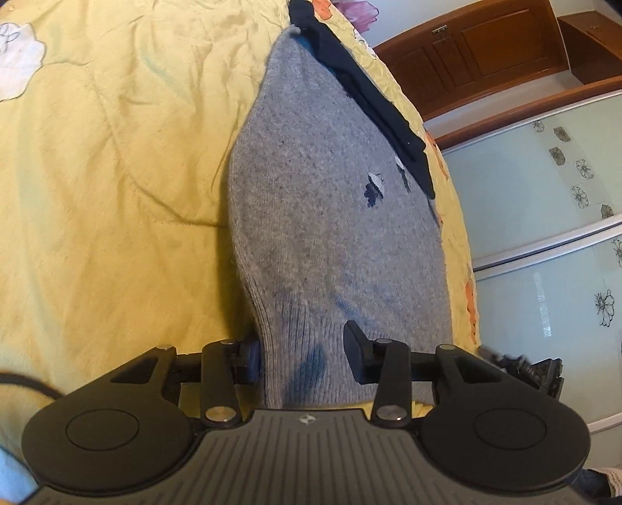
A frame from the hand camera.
less depth (the spot at pixel (400, 372) vs the spot at pixel (157, 140))	spot at pixel (400, 372)
less depth (the spot at pixel (264, 200) vs the spot at pixel (121, 334))	spot at pixel (121, 334)
less depth (the spot at pixel (442, 41) vs the spot at pixel (425, 208))	spot at pixel (425, 208)
the spot at pixel (277, 301) camera depth (millimeters)	157
the spot at pixel (277, 301) / the spot at pixel (400, 372) distance (millimeters)	90
true distance the spot at pixel (442, 41) to the spot at pixel (425, 208) (millimeters)	2200
